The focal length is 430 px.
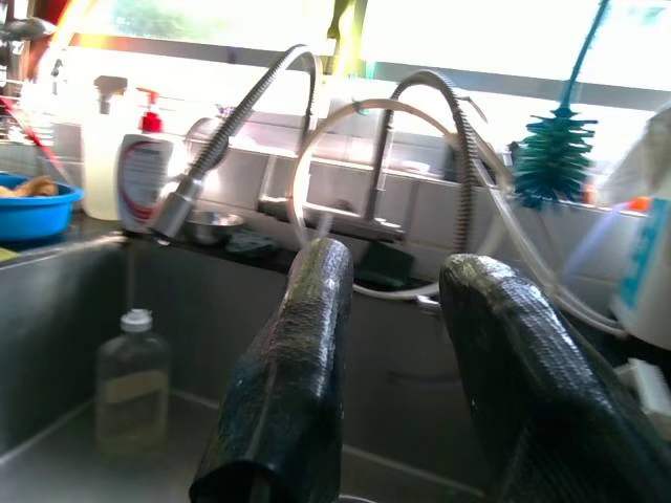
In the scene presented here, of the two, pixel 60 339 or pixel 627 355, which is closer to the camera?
pixel 627 355

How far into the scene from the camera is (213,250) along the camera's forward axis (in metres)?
0.545

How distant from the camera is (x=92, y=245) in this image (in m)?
0.519

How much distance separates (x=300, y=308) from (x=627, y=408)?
0.164 feet

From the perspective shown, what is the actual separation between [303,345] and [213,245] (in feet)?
1.696

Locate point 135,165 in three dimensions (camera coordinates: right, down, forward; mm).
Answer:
(-261, -107, 553)

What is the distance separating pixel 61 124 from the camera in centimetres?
62.0

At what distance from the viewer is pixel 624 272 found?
414 millimetres

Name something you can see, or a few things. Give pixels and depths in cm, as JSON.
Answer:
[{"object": "bottle", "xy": [129, 383], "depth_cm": 48.4}]

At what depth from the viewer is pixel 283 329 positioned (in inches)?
2.53

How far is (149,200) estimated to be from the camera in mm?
558

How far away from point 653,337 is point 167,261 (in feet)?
1.818

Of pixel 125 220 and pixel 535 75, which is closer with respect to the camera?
pixel 535 75

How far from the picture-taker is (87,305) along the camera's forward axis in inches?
20.68

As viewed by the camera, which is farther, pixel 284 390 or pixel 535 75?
pixel 535 75

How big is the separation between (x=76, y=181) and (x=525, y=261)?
2.057ft

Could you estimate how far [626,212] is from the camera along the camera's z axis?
44.1cm

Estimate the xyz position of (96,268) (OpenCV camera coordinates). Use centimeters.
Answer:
(-29.9, 3.0, 52.8)
